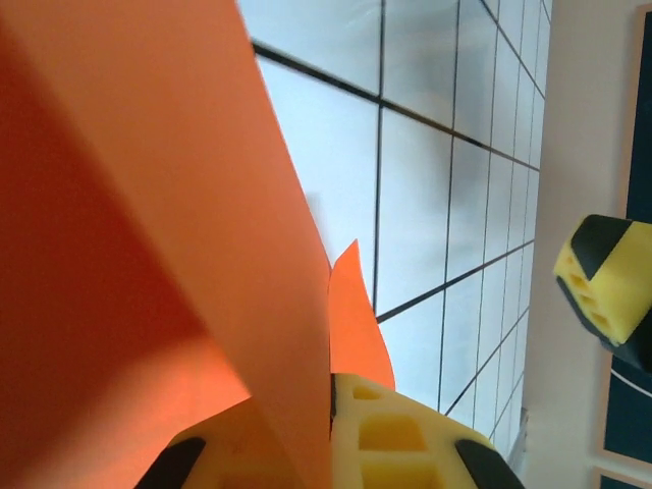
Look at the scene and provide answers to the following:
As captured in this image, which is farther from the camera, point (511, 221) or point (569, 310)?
point (569, 310)

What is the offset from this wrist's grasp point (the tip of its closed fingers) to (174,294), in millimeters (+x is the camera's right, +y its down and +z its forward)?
(-37, -23, 3)

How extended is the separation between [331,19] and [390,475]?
143mm

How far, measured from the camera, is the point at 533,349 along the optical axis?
2.175 ft

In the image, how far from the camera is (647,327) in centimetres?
18.0

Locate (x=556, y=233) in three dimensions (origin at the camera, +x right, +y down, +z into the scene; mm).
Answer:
(365, -21, 629)

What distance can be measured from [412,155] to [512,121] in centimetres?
25.5

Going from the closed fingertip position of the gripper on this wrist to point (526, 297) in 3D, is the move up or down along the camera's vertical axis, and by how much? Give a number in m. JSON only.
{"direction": "down", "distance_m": 0.038}

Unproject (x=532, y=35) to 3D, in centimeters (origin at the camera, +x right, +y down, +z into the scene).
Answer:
(23.4, -23.8, 44.9)

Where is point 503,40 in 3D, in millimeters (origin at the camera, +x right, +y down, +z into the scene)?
(157, -180, 348)

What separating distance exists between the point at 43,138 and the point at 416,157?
0.573 ft

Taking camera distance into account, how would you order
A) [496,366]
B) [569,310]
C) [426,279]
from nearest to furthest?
[426,279]
[496,366]
[569,310]

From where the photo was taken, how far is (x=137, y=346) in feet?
0.296

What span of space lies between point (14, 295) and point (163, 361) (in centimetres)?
3.5

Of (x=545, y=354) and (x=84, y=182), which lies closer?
(x=84, y=182)

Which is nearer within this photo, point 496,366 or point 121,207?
point 121,207

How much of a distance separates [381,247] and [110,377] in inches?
5.10

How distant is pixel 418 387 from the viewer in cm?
24.4

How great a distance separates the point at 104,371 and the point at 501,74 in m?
0.379

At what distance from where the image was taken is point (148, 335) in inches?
3.63

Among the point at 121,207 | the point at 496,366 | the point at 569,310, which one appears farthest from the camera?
the point at 569,310

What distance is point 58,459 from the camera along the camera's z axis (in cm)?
7.9

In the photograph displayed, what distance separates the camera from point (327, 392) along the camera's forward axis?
78 mm

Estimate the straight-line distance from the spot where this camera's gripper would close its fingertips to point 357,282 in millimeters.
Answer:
79

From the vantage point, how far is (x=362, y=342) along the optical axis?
172 mm

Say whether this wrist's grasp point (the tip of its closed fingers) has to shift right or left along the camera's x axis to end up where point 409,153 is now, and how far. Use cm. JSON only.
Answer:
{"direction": "right", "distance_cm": 4.2}

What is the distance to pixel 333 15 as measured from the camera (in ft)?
0.473
